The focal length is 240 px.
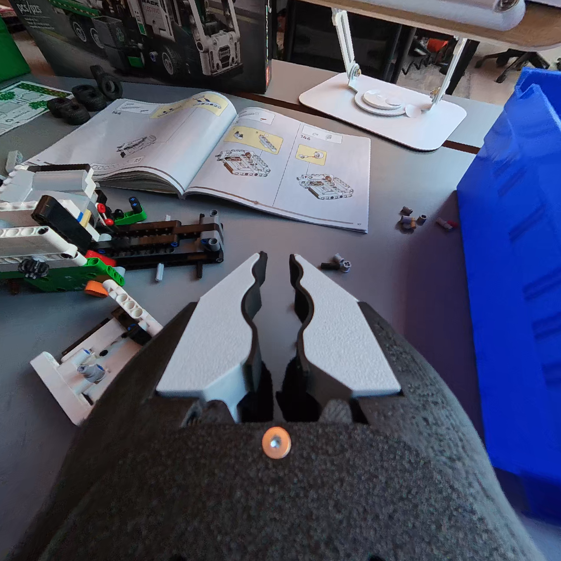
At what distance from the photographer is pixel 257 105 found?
1.195ft

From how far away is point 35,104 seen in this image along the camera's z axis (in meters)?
0.34

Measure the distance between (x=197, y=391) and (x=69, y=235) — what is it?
15.4 centimetres

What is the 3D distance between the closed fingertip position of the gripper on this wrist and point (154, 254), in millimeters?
116

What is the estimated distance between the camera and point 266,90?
1.254 ft

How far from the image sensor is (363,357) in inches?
2.84

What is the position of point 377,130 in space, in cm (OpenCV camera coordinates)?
(13.4, -20.7, 32.5)

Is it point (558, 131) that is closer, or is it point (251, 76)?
point (558, 131)

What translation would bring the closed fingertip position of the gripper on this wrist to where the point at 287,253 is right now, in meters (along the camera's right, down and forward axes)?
(0.008, -0.009, 0.061)

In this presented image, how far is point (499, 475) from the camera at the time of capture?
0.13m

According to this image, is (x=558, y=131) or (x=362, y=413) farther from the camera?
(x=558, y=131)

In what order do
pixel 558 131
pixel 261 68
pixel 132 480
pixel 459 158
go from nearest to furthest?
pixel 132 480, pixel 558 131, pixel 459 158, pixel 261 68

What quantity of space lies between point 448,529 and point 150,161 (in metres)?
0.30

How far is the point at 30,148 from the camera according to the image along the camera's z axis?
28.4 cm

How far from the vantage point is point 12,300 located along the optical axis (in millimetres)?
180

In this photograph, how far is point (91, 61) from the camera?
37.1 centimetres

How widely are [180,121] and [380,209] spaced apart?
0.819 feet

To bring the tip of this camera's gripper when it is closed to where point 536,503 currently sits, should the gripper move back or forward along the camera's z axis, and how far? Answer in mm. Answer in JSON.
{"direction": "back", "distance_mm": 49}

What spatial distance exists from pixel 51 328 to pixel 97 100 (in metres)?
0.34

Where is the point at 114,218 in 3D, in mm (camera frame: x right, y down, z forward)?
(-151, -57, 214)

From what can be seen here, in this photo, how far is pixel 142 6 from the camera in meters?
0.31

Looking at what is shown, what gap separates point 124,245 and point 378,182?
10.44 inches

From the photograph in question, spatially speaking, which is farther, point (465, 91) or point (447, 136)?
point (465, 91)

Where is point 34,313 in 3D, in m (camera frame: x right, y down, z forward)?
(-0.183, 0.024, 0.176)

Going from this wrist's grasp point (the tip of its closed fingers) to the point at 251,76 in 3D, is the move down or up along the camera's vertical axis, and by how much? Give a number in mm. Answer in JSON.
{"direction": "up", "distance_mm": 302}

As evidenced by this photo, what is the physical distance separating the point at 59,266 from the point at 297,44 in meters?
1.38

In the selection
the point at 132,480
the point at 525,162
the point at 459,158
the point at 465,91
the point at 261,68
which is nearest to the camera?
the point at 132,480
